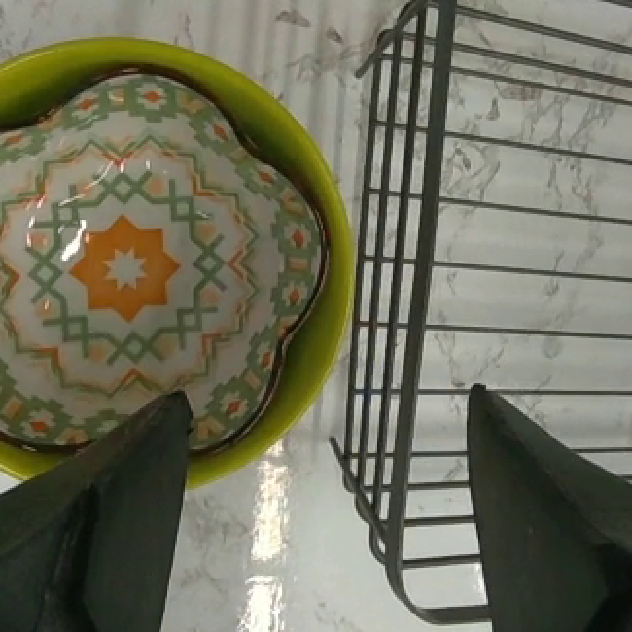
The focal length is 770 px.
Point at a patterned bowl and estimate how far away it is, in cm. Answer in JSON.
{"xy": [121, 257], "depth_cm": 21.9}
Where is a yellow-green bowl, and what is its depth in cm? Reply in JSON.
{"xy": [39, 80], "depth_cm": 18.8}
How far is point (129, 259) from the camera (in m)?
0.219
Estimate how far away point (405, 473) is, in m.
0.255
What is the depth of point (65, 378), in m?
0.212
